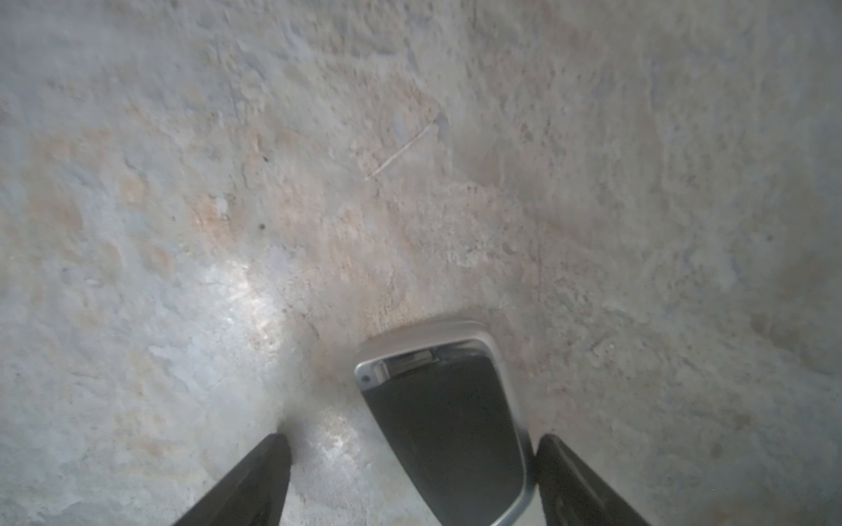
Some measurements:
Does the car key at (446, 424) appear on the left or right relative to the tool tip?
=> right
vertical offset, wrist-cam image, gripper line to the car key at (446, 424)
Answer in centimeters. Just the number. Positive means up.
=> 1.1
